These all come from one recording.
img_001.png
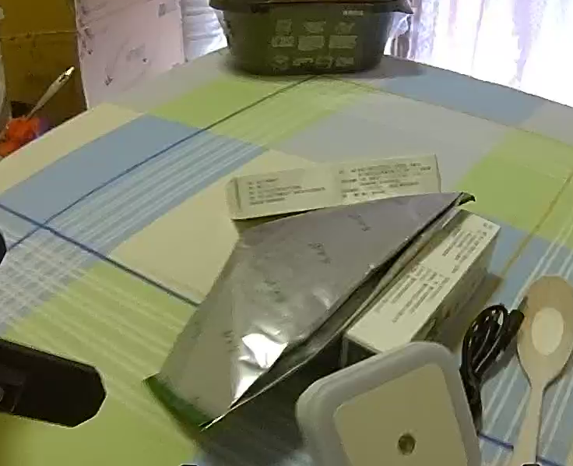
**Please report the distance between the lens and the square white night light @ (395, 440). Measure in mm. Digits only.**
196

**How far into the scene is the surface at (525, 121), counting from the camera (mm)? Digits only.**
523

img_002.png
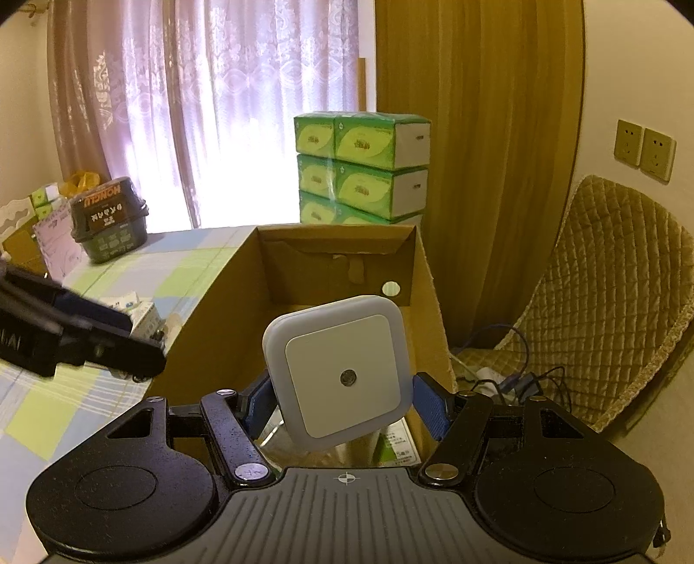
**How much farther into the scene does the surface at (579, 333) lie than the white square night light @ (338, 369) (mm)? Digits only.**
418

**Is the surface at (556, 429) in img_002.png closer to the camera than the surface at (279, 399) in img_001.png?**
yes

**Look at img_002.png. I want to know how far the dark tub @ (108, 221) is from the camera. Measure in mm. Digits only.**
579

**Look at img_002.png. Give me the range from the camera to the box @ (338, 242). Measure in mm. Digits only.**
407

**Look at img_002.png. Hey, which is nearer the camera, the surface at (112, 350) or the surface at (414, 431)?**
surface at (112, 350)

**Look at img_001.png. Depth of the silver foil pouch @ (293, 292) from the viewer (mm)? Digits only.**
248

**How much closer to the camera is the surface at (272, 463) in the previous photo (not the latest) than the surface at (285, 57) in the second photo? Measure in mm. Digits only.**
884

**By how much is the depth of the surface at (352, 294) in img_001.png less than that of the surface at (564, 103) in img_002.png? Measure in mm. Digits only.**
260

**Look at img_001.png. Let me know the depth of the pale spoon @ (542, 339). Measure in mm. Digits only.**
275

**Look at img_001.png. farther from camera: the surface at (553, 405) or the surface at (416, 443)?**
surface at (553, 405)

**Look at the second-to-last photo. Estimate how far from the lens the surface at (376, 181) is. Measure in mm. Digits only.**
331

